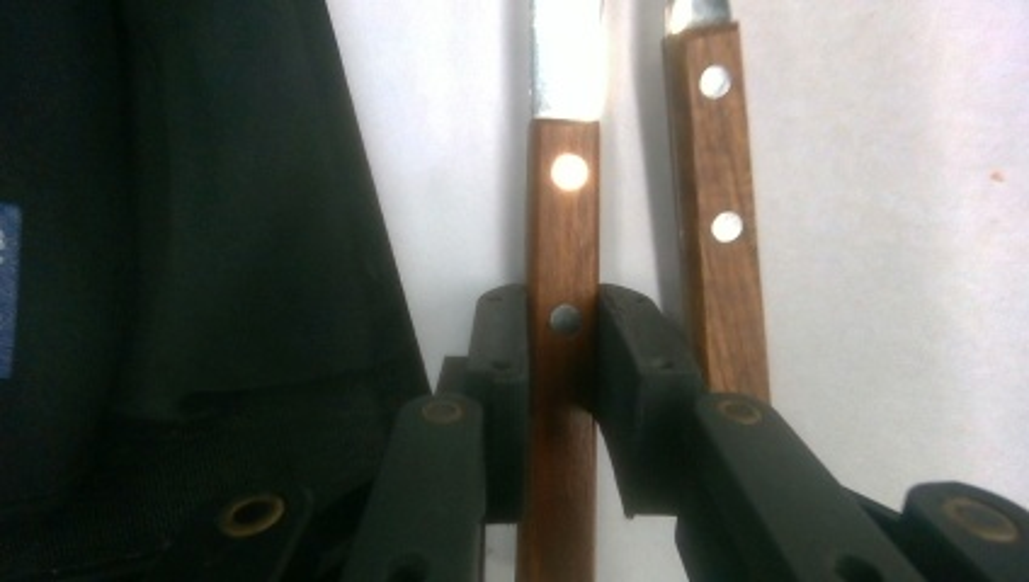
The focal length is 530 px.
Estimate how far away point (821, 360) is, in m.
0.121
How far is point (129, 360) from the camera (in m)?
0.158
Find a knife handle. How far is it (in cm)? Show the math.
Position in the image: (705, 100)
Edges: (680, 217), (752, 211)
Span in the image = sqrt((752 - 680)^2 + (217 - 211)^2) = 72 px
True span: about 1.3 cm
Distance = focal length * true span / span in the image = 530 * 1.3 / 72 = 9.6 cm
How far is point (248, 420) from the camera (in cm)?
16.5
